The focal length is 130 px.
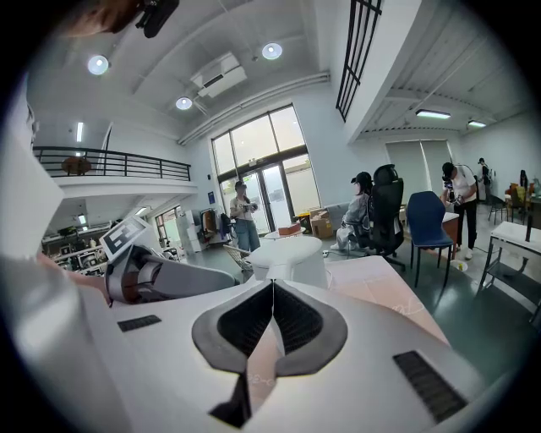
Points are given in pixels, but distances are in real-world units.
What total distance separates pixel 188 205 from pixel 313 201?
5075mm

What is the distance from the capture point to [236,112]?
3832 mm

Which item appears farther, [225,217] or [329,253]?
[225,217]

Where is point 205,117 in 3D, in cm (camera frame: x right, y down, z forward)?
(-263.5, -392.3, 399.8)

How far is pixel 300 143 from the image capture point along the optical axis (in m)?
3.832

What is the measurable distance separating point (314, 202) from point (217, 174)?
382.9 centimetres

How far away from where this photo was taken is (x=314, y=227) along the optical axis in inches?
124.93

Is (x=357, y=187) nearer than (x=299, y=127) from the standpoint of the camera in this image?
Yes

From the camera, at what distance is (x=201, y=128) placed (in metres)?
4.050

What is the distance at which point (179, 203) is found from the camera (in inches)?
201.34

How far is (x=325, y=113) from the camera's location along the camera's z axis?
3.216m

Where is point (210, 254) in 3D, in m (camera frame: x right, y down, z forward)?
(-1.973, 1.226, 3.740)

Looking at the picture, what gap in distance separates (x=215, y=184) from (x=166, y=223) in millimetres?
3639

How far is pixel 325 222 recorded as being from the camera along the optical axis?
10.057 ft

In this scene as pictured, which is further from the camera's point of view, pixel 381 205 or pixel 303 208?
pixel 303 208

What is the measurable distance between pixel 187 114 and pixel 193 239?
5241 mm

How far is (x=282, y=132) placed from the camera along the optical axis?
393.7cm
